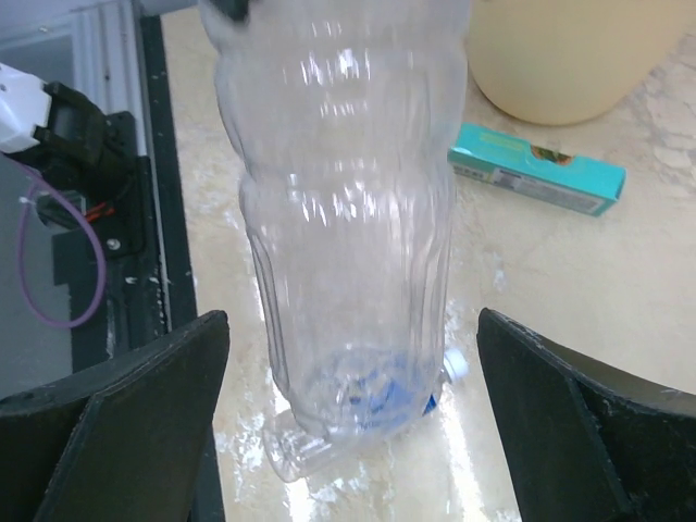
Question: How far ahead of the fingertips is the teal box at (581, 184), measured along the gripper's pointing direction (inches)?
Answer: approximately 10.9 inches

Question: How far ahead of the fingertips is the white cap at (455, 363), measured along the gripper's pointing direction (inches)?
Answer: approximately 4.5 inches

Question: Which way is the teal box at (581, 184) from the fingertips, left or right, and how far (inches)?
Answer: right 9.4 inches

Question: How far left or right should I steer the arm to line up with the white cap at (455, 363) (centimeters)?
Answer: right 9.7 centimeters

